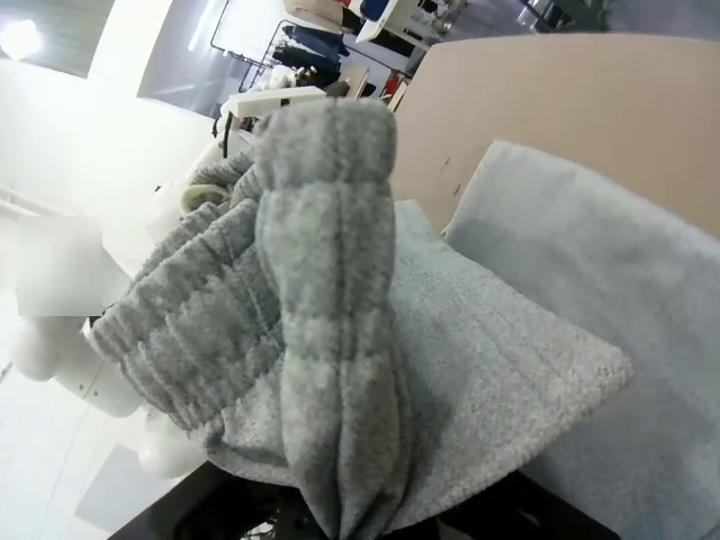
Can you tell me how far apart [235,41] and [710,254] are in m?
4.684

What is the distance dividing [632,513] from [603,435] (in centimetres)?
4.4

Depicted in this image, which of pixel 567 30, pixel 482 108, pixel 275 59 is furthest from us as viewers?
pixel 275 59

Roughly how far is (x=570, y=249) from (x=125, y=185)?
4.043 m

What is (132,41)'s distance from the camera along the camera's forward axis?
2.955 m

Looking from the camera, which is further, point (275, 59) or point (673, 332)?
point (275, 59)

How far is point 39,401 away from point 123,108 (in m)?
2.743

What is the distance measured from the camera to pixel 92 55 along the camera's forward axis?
286.7 cm

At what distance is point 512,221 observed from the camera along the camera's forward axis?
0.965 ft

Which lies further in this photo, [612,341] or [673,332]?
[612,341]

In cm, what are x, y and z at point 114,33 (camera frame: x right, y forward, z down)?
(-232.9, 284.5, -233.8)

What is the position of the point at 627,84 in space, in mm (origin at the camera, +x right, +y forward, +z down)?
(179, 208, -130)

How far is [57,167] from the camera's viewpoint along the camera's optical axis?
10.198 ft

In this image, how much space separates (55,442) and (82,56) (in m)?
3.490

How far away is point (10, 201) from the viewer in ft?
9.853

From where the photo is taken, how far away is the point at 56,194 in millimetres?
3172

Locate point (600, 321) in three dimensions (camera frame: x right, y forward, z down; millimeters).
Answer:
(129, 192, 22)

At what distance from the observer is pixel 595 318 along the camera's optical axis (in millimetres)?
195

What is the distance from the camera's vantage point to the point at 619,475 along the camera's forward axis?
14.6cm

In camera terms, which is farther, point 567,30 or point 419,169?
point 567,30

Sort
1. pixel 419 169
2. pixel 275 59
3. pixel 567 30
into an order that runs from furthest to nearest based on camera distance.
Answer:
pixel 275 59, pixel 567 30, pixel 419 169

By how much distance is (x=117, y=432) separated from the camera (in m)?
2.694

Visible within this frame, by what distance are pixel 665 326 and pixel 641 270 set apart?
0.114 feet
